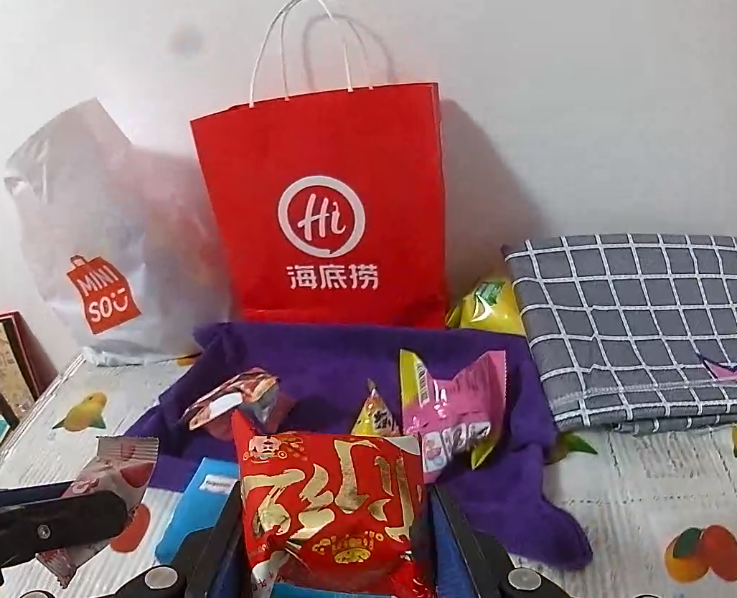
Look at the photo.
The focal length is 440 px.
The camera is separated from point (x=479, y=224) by 0.516 m.
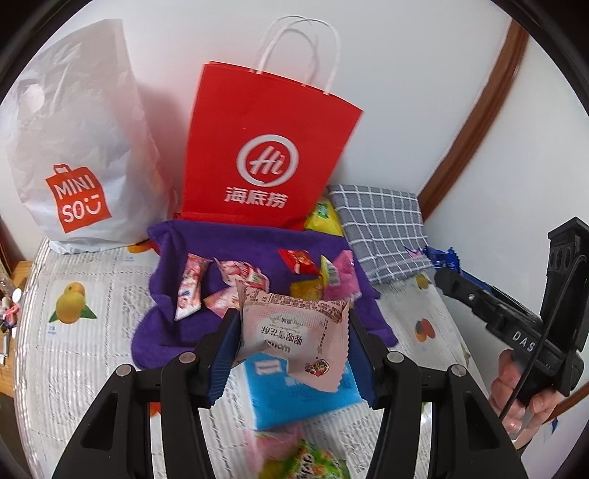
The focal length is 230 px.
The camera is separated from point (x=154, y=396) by 0.057 m.
